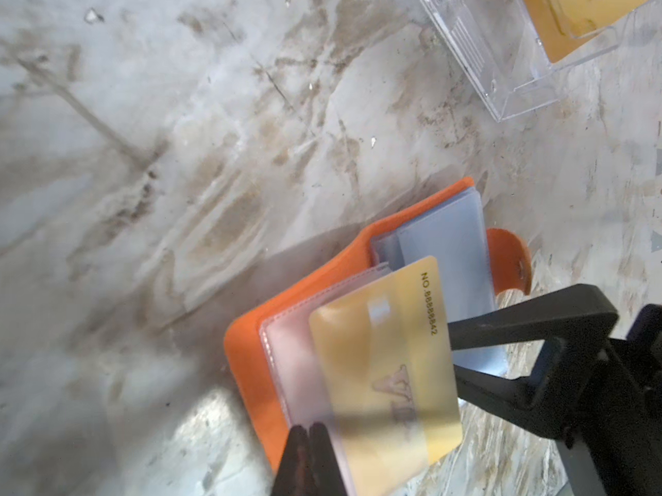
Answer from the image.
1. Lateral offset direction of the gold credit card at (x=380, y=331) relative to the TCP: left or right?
Right.
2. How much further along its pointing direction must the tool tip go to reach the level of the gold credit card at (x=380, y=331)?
3.5 cm.
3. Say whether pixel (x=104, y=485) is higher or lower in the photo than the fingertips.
Lower.
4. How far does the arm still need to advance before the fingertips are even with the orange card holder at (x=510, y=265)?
9.6 cm.
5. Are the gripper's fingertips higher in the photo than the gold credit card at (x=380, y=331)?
No.
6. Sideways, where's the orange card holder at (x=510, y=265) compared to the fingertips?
Right: 10.9 cm.
